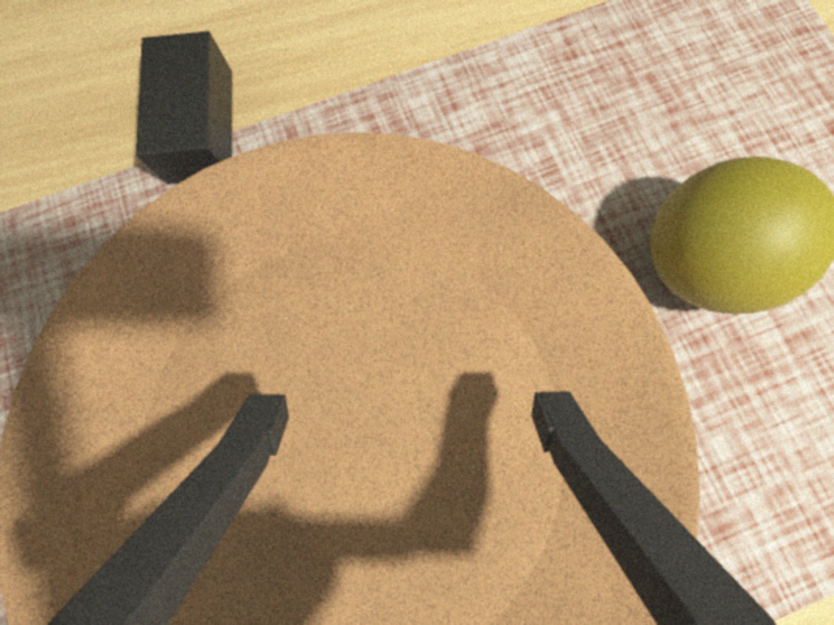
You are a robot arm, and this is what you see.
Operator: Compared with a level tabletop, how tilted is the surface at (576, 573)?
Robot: 21 deg
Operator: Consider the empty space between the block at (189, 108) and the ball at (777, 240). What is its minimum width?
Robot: 180 mm
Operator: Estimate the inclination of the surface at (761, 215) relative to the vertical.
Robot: 67 deg
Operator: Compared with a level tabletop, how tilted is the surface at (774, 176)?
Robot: 23 deg
